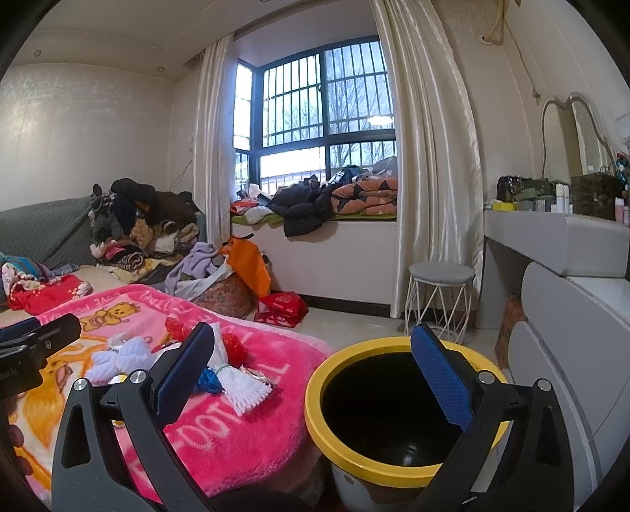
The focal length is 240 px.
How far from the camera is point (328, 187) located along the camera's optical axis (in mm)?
1612

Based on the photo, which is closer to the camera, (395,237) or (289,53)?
(395,237)

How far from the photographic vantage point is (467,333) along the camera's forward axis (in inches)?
47.19

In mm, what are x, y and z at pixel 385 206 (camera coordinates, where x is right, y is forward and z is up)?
(441, 1423, 317)

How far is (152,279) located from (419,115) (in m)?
2.07

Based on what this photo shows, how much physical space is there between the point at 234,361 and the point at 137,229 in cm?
162.8

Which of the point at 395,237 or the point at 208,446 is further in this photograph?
the point at 395,237

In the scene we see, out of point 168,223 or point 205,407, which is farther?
point 168,223

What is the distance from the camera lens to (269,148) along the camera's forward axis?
2.56 metres

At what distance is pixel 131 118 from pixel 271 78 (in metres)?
1.76

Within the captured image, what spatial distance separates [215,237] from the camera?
190.4cm

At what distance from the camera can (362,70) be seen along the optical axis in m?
1.94

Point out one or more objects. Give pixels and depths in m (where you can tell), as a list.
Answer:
- grey dresser (571, 315)
- white wire stool (441, 299)
- red bag (281, 307): 1.596 m

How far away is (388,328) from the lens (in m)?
1.43

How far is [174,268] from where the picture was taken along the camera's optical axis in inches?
58.06

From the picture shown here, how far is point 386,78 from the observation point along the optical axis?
185.6 centimetres

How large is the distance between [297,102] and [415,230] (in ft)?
6.76

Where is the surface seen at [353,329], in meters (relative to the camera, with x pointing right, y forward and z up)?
(0.253, 1.466, -0.445)
